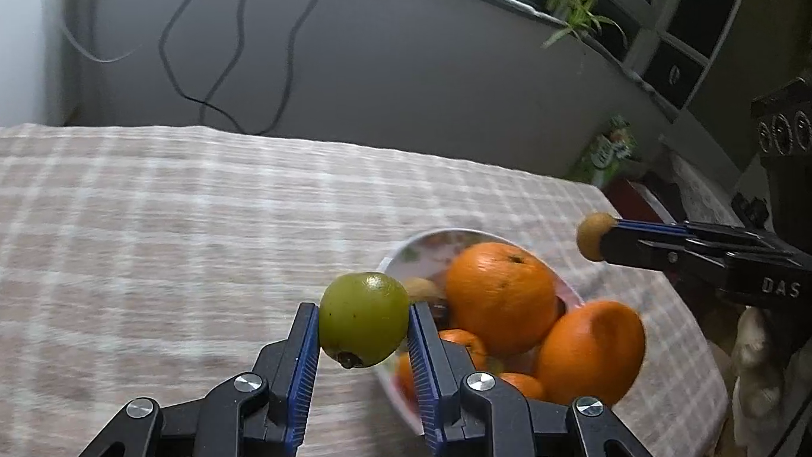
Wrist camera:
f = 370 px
<question>which one is more distant the green fruit or the cloth
Answer in a sentence.</question>
<answer>The cloth is deeper.</answer>
<question>What's the minimum gripper opening that fits around the green fruit? Roughly is fine. Tell me briefly.</question>
<answer>Looks like 3 centimetres.</answer>
